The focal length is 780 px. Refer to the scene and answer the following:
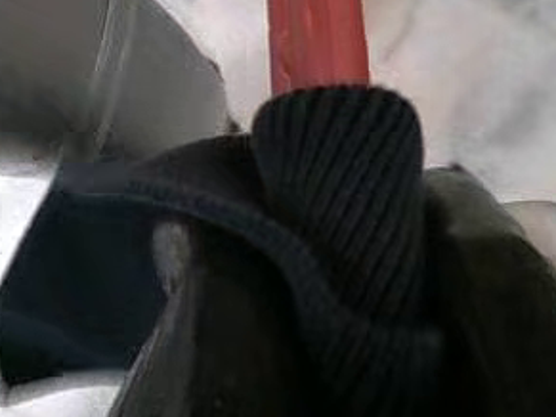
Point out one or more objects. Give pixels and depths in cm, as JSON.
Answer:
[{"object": "black garment", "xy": [344, 176], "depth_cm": 6.9}]

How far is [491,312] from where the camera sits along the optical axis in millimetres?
62

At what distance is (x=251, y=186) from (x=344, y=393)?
0.022m

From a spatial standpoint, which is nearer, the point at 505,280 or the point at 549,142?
the point at 505,280

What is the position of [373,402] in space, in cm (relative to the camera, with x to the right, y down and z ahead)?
(0.8, 1.6, 6.4)

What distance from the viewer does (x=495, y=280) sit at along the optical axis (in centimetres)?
6.4

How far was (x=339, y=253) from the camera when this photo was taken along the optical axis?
2.65 inches

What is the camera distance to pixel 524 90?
74.3cm

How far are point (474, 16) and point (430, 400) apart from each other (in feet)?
2.378

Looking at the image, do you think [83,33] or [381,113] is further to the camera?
[83,33]

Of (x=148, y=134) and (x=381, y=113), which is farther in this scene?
(x=148, y=134)

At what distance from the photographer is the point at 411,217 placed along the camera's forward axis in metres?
0.069

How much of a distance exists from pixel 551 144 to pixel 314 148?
0.725 m

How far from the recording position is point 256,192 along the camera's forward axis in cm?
7.3

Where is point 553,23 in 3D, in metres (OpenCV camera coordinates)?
(0.260, -0.175, 0.738)

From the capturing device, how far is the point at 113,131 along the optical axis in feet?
0.703

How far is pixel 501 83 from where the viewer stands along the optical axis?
29.22 inches
